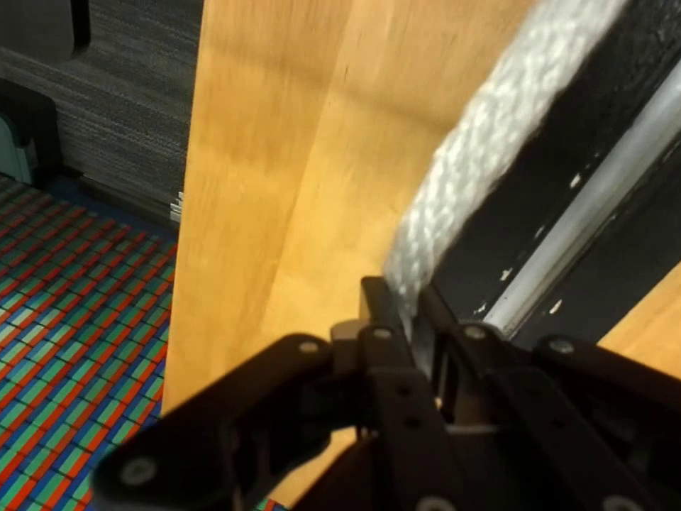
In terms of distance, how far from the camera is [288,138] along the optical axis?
0.878 ft

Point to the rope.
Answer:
(482, 135)

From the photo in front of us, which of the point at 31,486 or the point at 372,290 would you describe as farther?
the point at 31,486

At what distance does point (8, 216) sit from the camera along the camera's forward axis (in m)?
1.121

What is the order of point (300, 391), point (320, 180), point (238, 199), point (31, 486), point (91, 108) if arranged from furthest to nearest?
point (91, 108) → point (31, 486) → point (238, 199) → point (320, 180) → point (300, 391)

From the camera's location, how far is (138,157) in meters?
1.323

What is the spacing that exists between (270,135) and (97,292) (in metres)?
0.873

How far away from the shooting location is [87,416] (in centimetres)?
81.2

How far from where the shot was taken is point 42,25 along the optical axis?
283mm

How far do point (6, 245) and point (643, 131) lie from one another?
1190mm

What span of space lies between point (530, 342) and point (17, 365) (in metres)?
0.901

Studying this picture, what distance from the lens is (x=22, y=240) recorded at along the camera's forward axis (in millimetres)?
1071

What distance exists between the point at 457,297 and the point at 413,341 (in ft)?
0.232

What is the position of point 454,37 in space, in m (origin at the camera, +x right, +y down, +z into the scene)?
(0.047, -0.090, 0.219)

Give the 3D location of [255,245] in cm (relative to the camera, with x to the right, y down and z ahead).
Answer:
(-5.3, -0.6, 31.5)

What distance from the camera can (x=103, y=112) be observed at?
1273mm

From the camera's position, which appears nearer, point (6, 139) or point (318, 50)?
point (318, 50)

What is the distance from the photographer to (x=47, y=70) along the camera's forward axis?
124.5cm
